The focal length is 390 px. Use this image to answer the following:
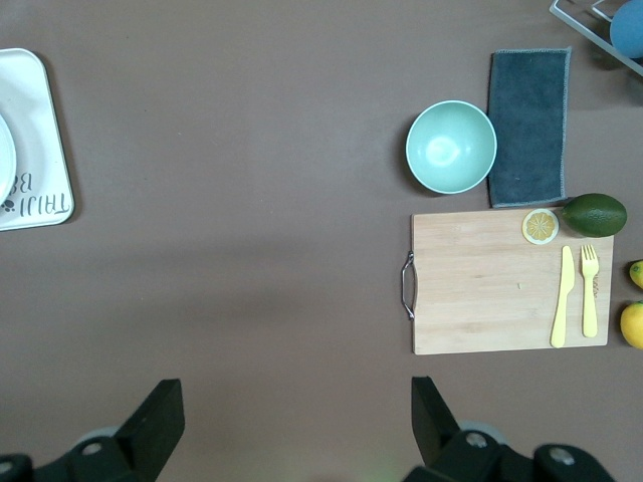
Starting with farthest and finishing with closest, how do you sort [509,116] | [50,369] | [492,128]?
[50,369]
[509,116]
[492,128]

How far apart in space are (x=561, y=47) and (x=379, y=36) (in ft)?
0.918

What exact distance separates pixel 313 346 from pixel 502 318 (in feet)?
1.045

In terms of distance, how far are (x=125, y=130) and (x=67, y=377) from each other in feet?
1.413

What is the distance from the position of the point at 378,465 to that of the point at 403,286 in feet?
1.090

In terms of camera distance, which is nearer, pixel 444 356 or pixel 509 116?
pixel 509 116

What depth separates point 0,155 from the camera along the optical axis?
0.606m

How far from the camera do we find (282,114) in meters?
0.602

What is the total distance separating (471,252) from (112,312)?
60.2 cm

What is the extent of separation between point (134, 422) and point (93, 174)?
23.85 inches

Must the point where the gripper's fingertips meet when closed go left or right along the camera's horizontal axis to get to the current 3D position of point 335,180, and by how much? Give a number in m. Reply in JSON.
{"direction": "right", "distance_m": 0.029}

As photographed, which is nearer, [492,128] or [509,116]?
[492,128]

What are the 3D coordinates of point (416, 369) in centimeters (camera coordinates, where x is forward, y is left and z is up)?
(66.3, -15.8, -21.6)

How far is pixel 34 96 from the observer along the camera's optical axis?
0.590 m

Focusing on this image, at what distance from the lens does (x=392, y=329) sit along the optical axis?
2.143ft

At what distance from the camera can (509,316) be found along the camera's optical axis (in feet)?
2.109

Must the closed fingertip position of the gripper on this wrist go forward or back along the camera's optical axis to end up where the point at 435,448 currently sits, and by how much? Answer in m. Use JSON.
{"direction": "back", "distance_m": 0.048}

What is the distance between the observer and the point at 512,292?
0.637 meters

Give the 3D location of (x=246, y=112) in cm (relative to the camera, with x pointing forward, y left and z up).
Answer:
(60.1, 11.9, 20.1)

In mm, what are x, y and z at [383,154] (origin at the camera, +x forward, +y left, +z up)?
(612, -94, 139)

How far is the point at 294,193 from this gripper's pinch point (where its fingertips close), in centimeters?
47.8

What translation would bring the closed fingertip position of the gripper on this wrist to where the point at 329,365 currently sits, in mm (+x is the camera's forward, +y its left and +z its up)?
(498, -20, -149)

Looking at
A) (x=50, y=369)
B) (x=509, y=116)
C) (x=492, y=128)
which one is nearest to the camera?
(x=492, y=128)

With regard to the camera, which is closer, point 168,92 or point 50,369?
point 168,92

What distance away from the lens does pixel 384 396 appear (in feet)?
2.200

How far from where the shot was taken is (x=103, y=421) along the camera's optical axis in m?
0.673

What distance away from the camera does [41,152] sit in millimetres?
603
